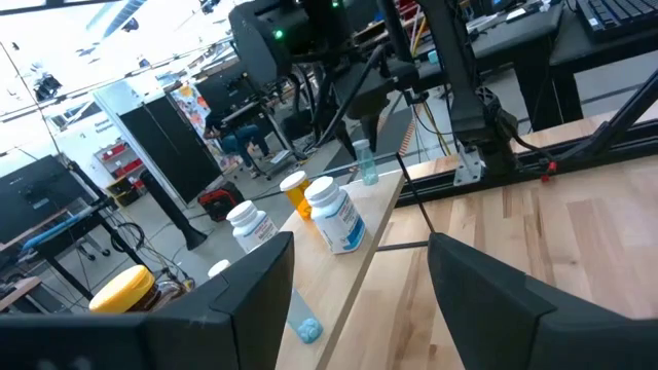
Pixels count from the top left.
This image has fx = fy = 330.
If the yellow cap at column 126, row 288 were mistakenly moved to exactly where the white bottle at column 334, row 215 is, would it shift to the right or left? right
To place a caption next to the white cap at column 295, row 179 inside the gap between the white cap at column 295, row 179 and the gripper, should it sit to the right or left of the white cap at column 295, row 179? right
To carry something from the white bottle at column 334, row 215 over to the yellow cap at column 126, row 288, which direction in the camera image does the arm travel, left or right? left
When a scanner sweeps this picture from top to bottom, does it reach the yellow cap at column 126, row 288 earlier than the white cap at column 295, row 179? no
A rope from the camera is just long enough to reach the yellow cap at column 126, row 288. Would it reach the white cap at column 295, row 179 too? no
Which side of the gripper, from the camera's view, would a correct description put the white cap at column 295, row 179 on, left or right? left
